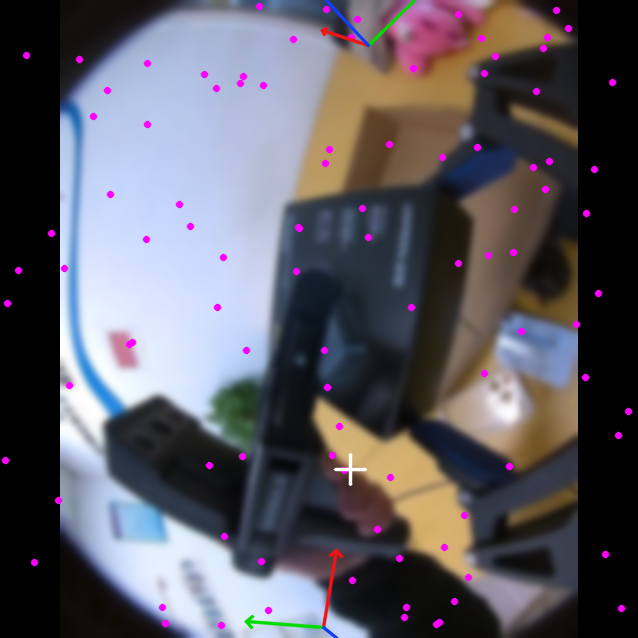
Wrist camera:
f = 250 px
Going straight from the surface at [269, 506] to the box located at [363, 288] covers 0.090 metres.
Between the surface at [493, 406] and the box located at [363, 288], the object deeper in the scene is the surface at [493, 406].
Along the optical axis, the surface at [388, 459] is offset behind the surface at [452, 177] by 0.390 metres.
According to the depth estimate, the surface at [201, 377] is 1.216 metres from the camera.
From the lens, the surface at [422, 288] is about 0.078 metres away.
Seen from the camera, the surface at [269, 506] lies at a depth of 0.070 metres.
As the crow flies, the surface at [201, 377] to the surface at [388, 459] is 1.079 metres.
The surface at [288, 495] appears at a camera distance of 0.071 metres.
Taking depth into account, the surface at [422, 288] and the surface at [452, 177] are 0.046 metres apart.
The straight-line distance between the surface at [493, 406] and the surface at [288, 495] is 0.310 metres.
